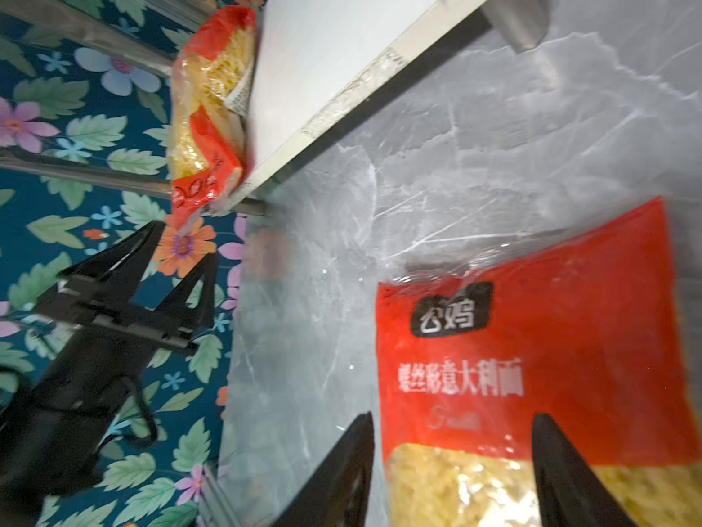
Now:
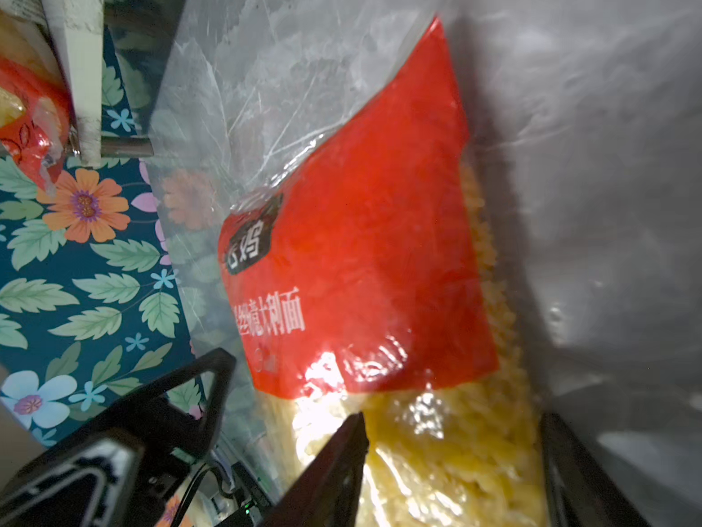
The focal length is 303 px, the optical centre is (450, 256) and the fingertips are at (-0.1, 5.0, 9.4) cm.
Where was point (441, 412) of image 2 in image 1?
[653, 489]
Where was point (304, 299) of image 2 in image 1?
[526, 370]
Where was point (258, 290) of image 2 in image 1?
[463, 355]
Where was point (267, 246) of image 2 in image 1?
[486, 321]
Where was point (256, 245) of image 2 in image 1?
[469, 318]
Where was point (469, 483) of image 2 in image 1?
out of view
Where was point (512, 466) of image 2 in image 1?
out of view
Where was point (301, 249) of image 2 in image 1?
[530, 330]
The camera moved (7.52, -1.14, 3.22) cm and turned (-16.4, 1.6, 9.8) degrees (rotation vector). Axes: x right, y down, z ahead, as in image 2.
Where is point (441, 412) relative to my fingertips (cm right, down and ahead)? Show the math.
Match in image 1: (653, 489)
Lens distortion: small
With the camera's turn undone = (653, 489) rotated by (16.4, -1.6, -9.8) degrees = (639, 342)
Parallax in x = 639 − 441 = 198 px
Pixels from centre = 639 − 450 = 189 px
Depth = (focal length × move right − pixels from centre × move ahead) ÷ parallax = (303 × 7.52 − 189 × 3.22) ÷ 198 = (2278.56 − 608.58) ÷ 198 = 1669.98 ÷ 198 = 8.4 cm
Right of the camera ≈ -0.2 cm
Down from the camera ≈ 4.1 cm
Offset = (right, down, depth) − fingertips = (-0.2, 4.1, 8.4) − (-0.1, 5.0, 9.4) = (-0.1, -0.9, -1.0) cm
Is that point where the fingertips would close? maybe
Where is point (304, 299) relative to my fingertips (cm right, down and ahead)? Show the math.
Match in image 1: (526, 370)
Lens distortion: small
With the camera's turn undone = (526, 370) rotated by (16.4, -1.6, -9.8) degrees = (523, 266)
Parallax in x = 523 − 304 = 219 px
Pixels from centre = 523 − 450 = 73 px
Depth = (focal length × move right − pixels from centre × move ahead) ÷ parallax = (303 × 7.52 − 73 × 3.22) ÷ 219 = (2278.56 − 235.06) ÷ 219 = 2043.5 ÷ 219 = 9.3 cm
Right of the camera = (x − centre x) × depth ÷ focal length = (304 − 450) × 9.3 ÷ 303 = -4.5 cm
Down from the camera = (y − centre y) × depth ÷ focal length = (299 − 256) × 9.3 ÷ 303 = 1.3 cm
Offset = (right, down, depth) − fingertips = (-4.5, 1.3, 9.3) − (-0.1, 5.0, 9.4) = (-4.4, -3.7, -0.1) cm
Is that point where the fingertips would close? no
